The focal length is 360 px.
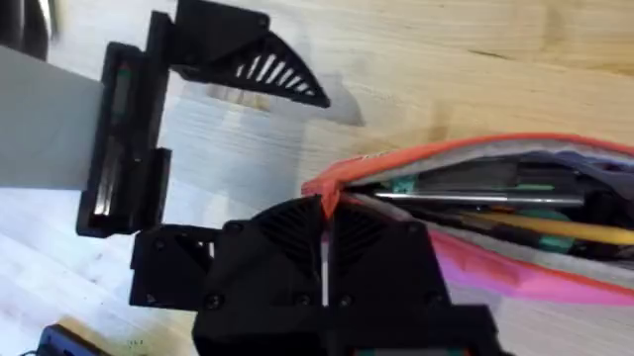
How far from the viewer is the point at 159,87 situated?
19.4 centimetres

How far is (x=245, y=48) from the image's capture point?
21.2 cm

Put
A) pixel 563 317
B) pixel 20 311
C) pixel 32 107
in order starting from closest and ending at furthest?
pixel 32 107 → pixel 563 317 → pixel 20 311

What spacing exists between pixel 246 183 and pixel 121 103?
174mm

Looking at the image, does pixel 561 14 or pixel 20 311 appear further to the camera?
pixel 20 311

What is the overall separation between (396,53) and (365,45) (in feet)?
0.098

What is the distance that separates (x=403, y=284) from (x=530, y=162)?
0.577 ft

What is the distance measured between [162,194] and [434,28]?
252 mm

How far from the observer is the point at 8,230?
1.443ft

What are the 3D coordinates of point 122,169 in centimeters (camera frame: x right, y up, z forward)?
(-10.3, 0.2, 18.7)

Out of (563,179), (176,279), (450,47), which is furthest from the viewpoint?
(450,47)

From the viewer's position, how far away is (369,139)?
0.316m

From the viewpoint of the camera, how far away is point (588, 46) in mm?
272

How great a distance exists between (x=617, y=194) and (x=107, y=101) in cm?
29.9

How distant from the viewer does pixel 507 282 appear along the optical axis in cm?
21.5

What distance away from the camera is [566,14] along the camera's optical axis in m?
0.279

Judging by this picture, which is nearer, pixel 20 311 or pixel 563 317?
pixel 563 317

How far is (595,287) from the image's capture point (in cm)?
20.0

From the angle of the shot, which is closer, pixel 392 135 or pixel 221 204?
pixel 392 135

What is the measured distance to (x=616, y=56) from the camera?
0.266 meters

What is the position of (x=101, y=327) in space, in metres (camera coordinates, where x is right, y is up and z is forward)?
(-0.233, -0.165, 0.383)

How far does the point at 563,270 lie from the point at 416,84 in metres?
0.176

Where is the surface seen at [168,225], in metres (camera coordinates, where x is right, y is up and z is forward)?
(-0.088, -0.031, 0.209)
